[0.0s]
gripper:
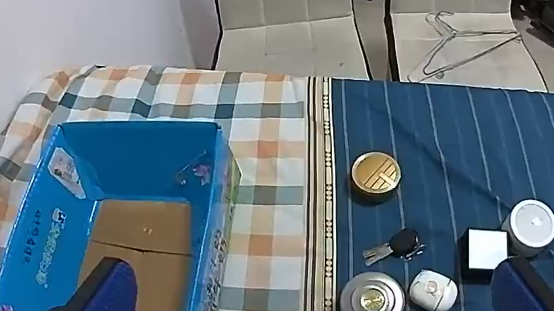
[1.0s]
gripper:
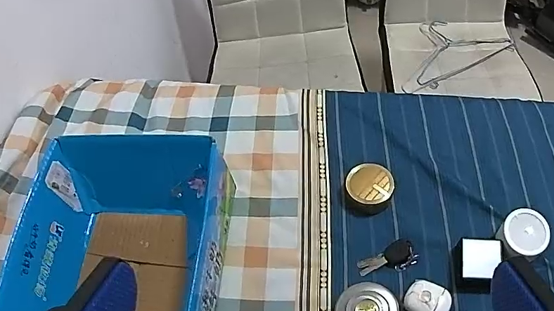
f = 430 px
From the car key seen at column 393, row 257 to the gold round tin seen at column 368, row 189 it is 9.5 centimetres.
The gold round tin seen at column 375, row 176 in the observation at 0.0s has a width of 6.6 centimetres.
